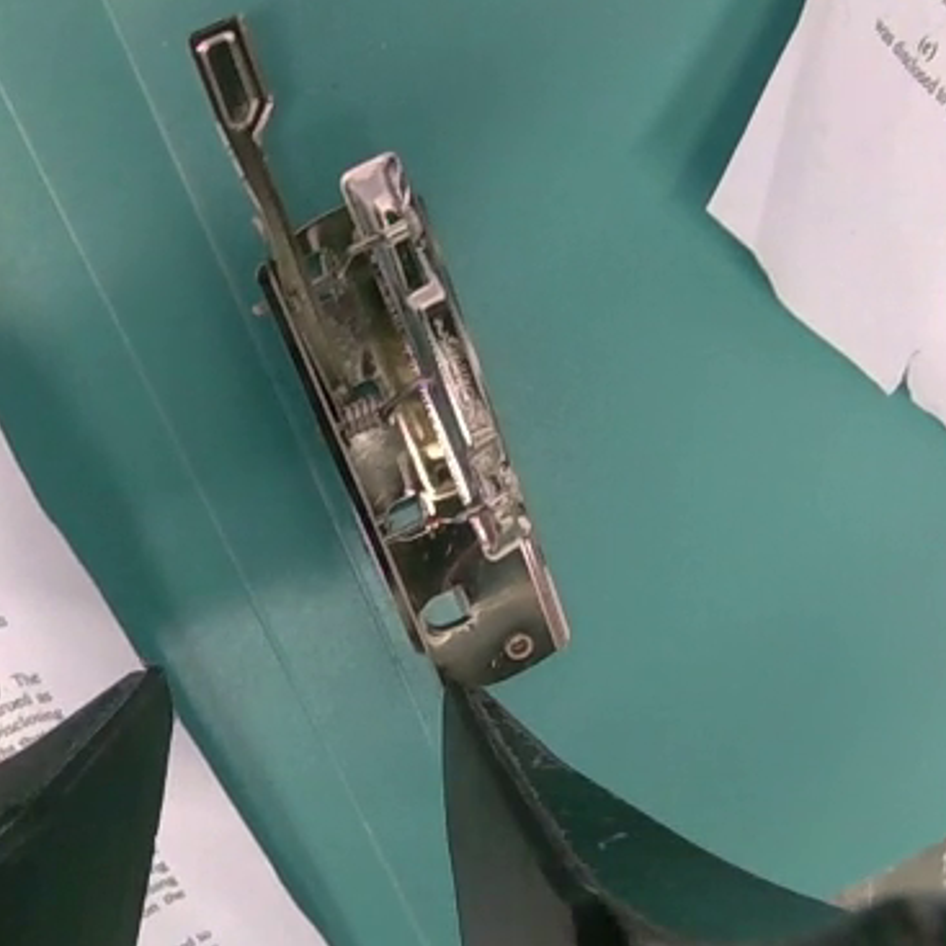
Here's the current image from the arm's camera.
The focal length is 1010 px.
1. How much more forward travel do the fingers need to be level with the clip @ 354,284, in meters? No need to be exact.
0.07 meters
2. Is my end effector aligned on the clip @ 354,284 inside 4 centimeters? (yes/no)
yes
